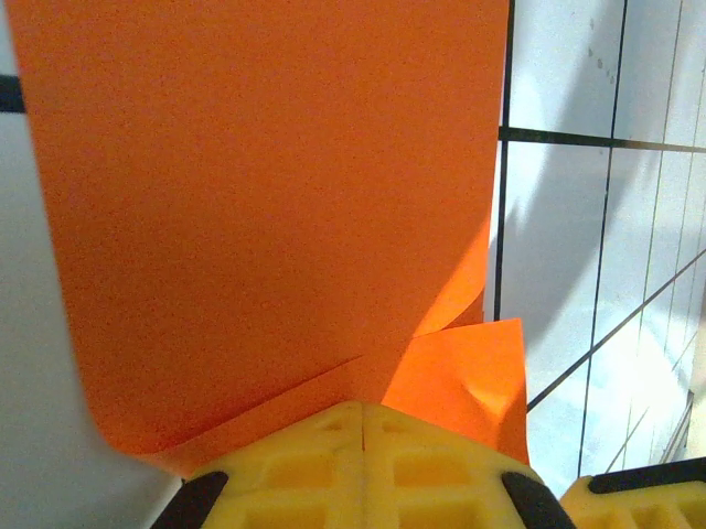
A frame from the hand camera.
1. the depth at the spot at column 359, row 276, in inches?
3.5 in.
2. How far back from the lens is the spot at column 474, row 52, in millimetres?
107 mm.
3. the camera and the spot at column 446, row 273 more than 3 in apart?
Yes.
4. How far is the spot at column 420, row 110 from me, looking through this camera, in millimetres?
95 mm.
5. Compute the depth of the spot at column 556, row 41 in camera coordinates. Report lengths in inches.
5.5 in.
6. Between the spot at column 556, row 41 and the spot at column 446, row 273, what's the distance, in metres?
0.091 m.
